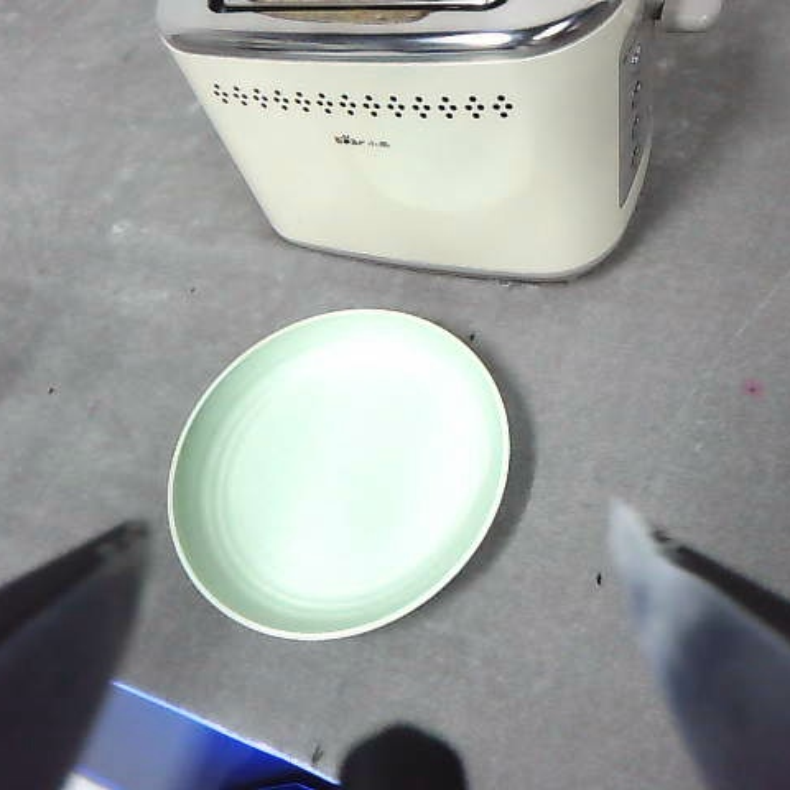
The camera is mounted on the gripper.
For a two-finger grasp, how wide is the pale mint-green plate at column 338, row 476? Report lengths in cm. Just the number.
19.8
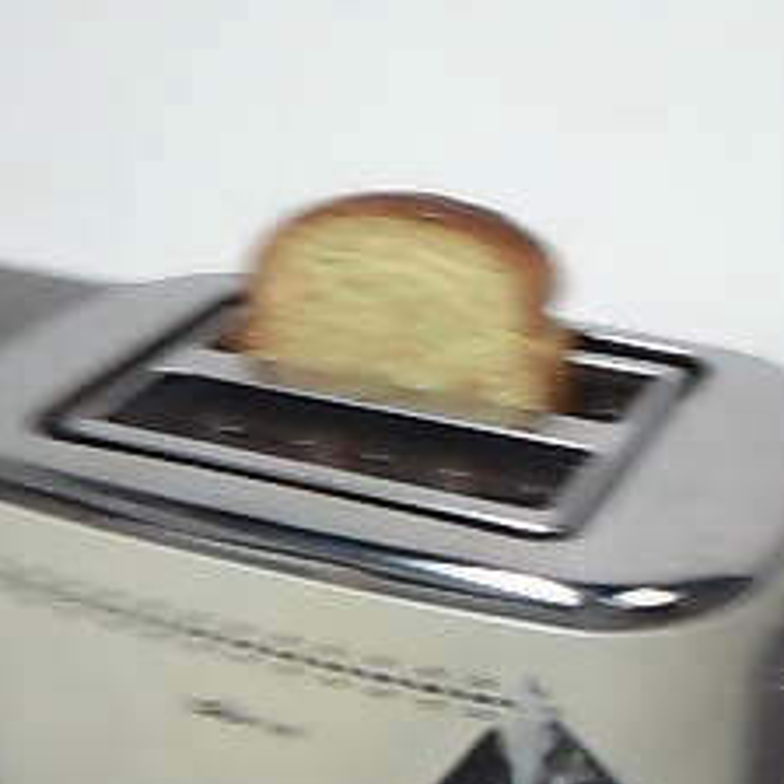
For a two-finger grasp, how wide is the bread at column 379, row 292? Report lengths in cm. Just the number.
5.6
